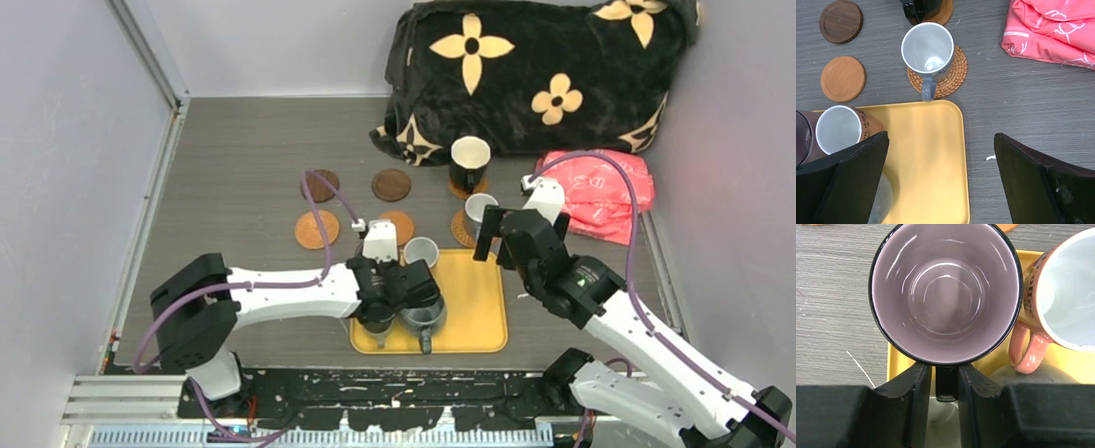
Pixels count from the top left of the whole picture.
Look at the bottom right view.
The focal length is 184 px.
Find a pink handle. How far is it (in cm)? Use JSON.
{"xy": [1033, 353], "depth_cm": 12.6}
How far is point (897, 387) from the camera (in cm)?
7.8
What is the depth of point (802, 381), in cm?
20.6
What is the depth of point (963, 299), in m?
0.141
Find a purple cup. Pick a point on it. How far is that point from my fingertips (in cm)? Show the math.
Where the fingertips would meet: at (943, 357), depth ≈ 14.9 cm
Purple cup: at (945, 289), depth ≈ 14.0 cm
Forward = object depth − fingertip depth = 14.0 − 14.9 = -0.9 cm
Right of the fingertips ≈ 0.2 cm
Down from the fingertips ≈ -5.3 cm
Straight-line distance = √(forward² + right² + down²) = √((-0.9)² + 0.2² + (-5.3)²) = 5.4 cm
